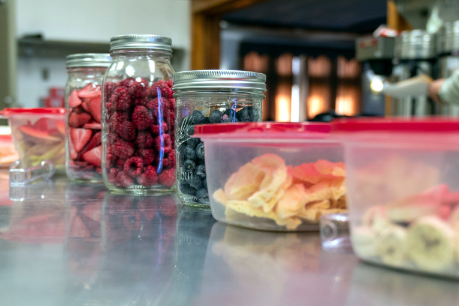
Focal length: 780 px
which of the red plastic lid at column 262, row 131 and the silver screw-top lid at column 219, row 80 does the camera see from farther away silver screw-top lid
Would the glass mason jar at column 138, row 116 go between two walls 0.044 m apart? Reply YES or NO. NO.
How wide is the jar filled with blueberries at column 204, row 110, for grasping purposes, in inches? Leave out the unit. 3.2
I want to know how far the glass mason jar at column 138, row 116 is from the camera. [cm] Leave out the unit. 83.6
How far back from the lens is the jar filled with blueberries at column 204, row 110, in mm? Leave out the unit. 774
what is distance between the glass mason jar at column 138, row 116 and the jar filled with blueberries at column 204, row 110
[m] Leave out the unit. 0.095
